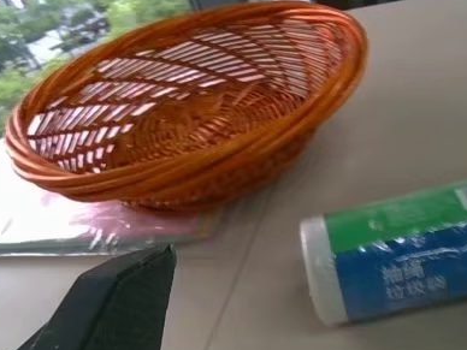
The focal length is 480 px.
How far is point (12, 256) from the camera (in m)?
0.369
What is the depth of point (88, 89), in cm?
41.2
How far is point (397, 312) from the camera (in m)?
0.237
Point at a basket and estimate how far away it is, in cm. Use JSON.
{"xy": [187, 111], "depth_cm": 42.9}
